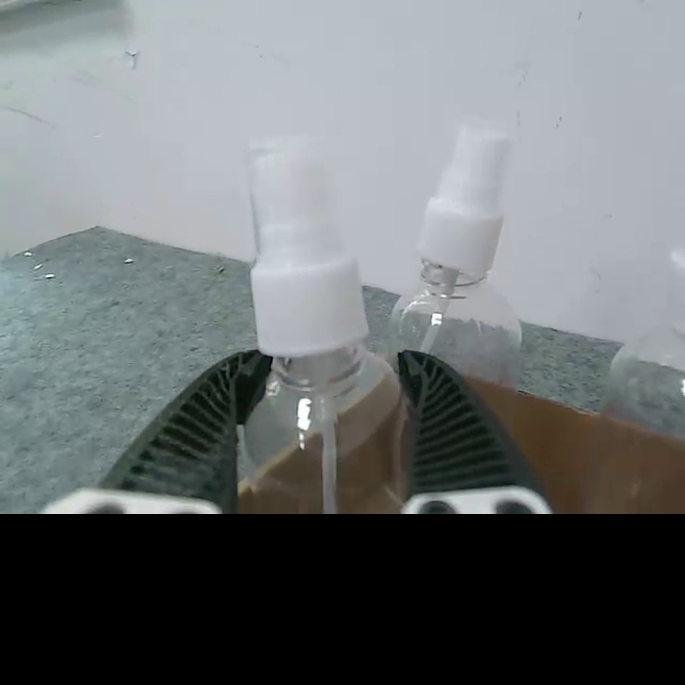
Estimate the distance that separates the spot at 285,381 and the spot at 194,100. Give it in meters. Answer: 0.366 m.
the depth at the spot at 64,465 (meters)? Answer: 0.231 m.
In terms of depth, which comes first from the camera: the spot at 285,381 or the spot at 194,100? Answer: The spot at 285,381.
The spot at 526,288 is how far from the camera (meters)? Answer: 0.311 m.
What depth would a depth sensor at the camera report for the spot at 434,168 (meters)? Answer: 0.317 m.
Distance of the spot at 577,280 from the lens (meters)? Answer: 0.292 m.
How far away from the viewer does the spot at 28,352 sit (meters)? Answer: 0.325 m.
